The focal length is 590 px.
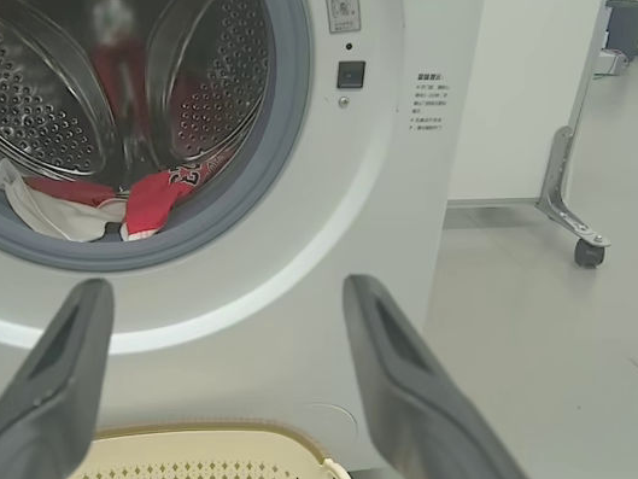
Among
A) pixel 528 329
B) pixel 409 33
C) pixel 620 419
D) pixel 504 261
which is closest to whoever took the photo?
pixel 409 33

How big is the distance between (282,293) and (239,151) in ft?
0.428

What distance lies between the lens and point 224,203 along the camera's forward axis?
1.594 ft

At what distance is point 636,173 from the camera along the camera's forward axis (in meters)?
1.760

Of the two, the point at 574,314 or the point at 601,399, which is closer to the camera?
the point at 601,399

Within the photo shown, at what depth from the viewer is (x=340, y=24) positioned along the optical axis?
1.468ft

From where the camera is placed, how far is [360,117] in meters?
0.484

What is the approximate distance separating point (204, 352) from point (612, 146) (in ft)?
5.844

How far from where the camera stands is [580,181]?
65.77 inches

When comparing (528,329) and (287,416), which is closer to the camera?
(287,416)

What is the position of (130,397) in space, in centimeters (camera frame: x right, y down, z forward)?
(-17.4, 14.8, 53.1)

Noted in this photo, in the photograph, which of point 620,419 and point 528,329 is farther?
point 528,329

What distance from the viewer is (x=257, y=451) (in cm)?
56.7

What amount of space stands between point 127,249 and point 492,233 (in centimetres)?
101.3

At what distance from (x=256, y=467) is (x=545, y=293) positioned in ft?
2.433

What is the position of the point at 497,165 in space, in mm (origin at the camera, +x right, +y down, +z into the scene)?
(355, -150, 1274)

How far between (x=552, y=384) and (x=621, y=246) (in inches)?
21.73

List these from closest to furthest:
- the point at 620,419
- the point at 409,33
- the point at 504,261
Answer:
the point at 409,33, the point at 620,419, the point at 504,261

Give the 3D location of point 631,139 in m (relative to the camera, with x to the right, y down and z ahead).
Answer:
(0.982, -0.321, 2.050)

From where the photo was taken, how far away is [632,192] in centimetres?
162.5

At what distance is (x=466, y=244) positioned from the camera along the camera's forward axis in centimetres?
129.0

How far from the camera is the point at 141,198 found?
20.05 inches

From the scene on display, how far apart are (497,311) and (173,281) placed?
70.8cm
